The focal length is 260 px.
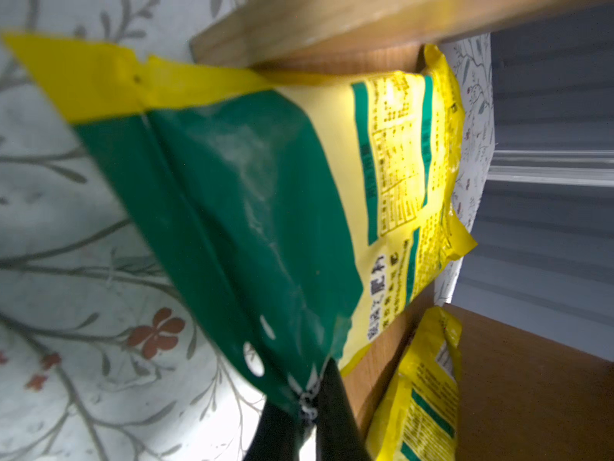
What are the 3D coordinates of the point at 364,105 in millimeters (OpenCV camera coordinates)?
(19, -37, 82)

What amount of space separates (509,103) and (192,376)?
1.751 ft

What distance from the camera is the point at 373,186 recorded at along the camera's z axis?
0.090 metres

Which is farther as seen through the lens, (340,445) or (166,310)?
(166,310)

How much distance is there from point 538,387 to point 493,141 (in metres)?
0.352

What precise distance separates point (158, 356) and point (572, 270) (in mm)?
569

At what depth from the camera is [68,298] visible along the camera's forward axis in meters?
0.065

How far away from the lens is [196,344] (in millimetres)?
93

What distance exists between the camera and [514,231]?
0.468 m

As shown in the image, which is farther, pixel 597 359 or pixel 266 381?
pixel 597 359

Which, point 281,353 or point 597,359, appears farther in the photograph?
point 597,359

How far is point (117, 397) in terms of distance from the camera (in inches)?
3.05

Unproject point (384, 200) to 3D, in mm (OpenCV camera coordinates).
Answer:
(29, -11, 95)

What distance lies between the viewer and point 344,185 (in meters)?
0.081

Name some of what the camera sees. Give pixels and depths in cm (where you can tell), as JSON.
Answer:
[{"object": "tablecloth", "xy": [226, 398], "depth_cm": 10.8}, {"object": "yellow-green fertilizer bag", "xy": [255, 191]}]

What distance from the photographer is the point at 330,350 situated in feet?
0.276

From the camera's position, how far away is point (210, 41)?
6.9cm

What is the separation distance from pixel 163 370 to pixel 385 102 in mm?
113
